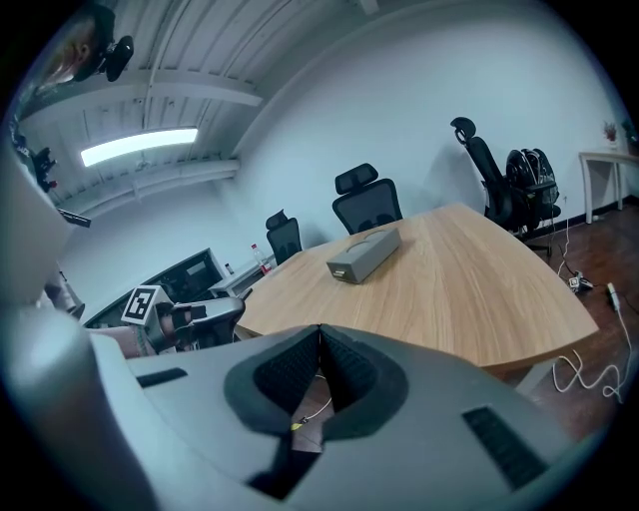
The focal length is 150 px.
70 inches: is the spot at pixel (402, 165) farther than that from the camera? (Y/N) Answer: N
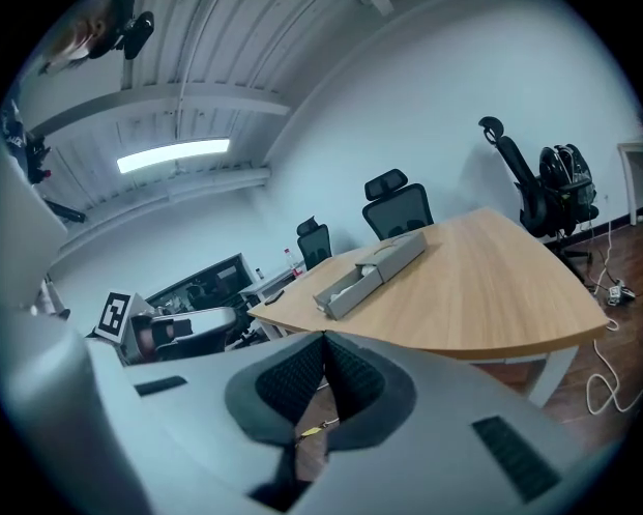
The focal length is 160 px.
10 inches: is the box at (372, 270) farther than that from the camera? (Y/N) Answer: Y
